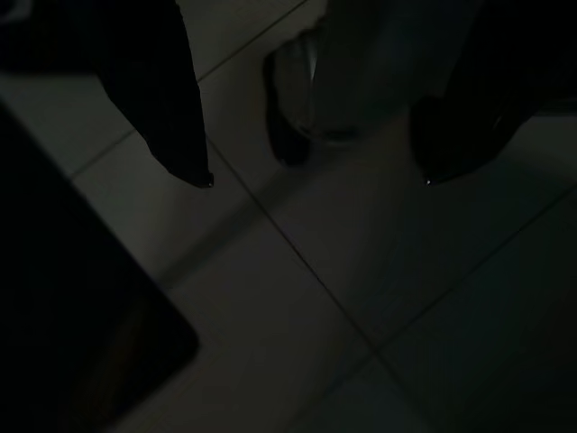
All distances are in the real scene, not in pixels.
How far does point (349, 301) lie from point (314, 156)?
0.903 feet

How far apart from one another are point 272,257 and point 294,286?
6.6 cm

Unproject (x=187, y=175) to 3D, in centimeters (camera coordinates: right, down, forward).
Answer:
(-2.8, -1.3, 10.1)

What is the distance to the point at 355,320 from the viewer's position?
2.188ft

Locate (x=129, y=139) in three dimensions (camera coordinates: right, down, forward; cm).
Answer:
(-28.1, -14.5, 62.7)

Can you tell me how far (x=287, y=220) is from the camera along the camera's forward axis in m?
0.649

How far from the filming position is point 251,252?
647 millimetres

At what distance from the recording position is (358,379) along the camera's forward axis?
0.675m

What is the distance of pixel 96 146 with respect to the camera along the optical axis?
0.623m

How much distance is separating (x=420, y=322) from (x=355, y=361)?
0.146 m

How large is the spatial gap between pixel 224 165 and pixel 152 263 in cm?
21.8

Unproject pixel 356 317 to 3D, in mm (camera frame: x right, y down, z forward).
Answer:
(127, 179, 667)

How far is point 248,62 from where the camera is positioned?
2.053ft

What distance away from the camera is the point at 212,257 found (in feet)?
2.110

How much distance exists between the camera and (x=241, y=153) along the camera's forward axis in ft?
2.096

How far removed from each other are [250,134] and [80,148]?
0.297 m

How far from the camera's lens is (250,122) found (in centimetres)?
63.6
